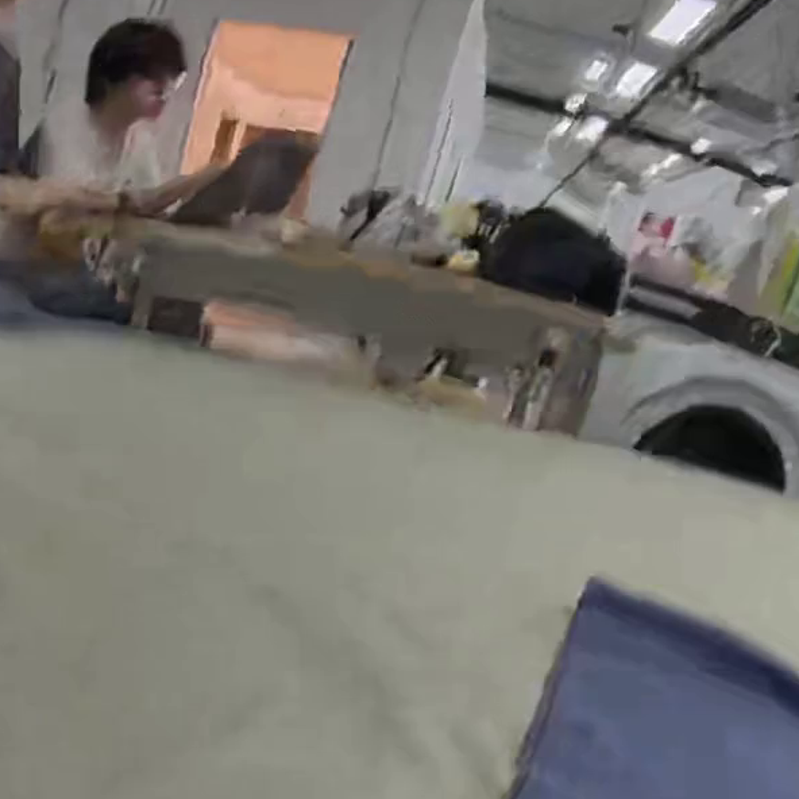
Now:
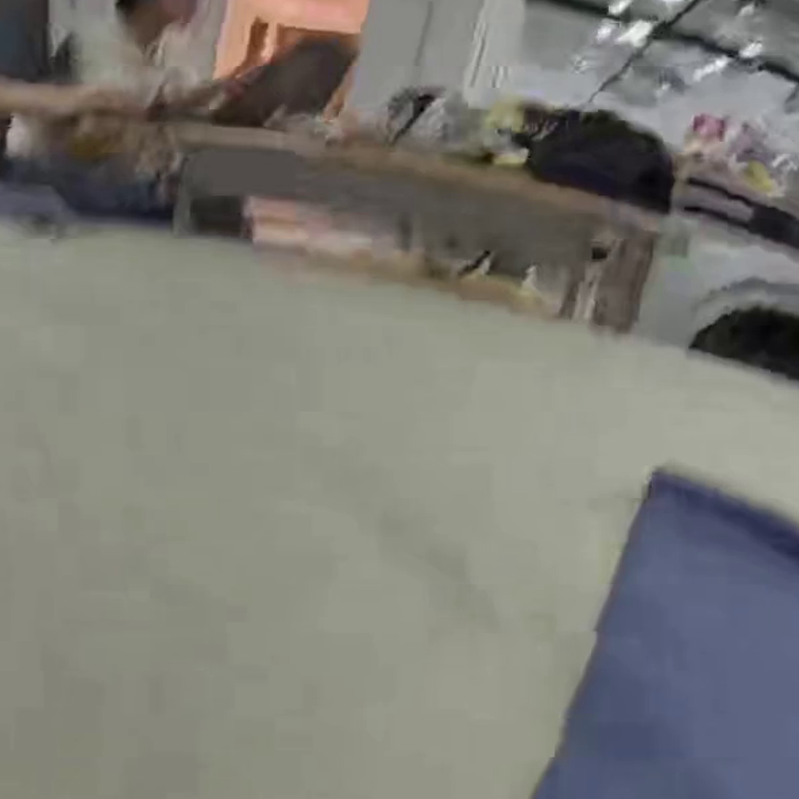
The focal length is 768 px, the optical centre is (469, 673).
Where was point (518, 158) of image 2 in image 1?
[469, 260]
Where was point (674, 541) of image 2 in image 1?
[606, 656]
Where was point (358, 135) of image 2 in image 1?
[312, 237]
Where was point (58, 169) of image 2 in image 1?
[20, 266]
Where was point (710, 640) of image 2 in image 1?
[640, 758]
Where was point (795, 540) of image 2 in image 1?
[731, 648]
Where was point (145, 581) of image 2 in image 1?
[69, 702]
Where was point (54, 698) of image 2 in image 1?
out of view
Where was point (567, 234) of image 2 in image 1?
[517, 336]
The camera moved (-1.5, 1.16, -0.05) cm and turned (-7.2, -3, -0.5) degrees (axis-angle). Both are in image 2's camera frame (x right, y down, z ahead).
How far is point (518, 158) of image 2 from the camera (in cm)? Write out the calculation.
Match in image 1: (469, 260)
Lens distortion: too large to triangulate
Estimated depth ≈ 121.2 cm
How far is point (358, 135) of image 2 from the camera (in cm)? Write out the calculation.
Match in image 1: (312, 237)
Lens distortion: too large to triangulate
Estimated depth ≈ 99.7 cm
